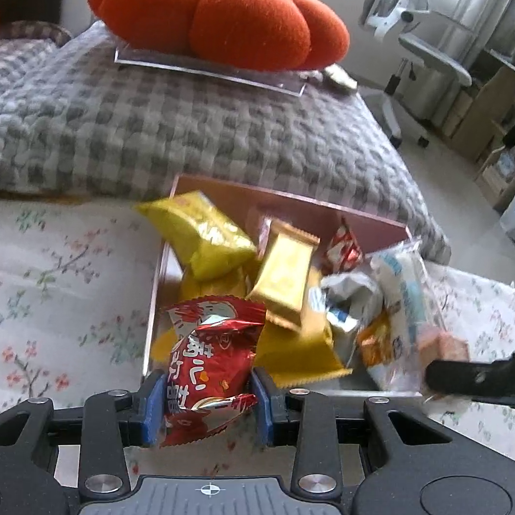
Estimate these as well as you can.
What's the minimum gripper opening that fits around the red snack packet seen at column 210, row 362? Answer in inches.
1.3 in
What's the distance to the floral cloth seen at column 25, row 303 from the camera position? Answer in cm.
25.8 cm
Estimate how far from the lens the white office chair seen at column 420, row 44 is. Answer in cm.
110.3 cm
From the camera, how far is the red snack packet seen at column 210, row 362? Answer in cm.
14.1 cm
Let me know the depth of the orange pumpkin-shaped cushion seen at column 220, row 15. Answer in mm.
310 mm
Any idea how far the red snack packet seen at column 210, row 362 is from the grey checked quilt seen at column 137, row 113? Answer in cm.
28.0 cm
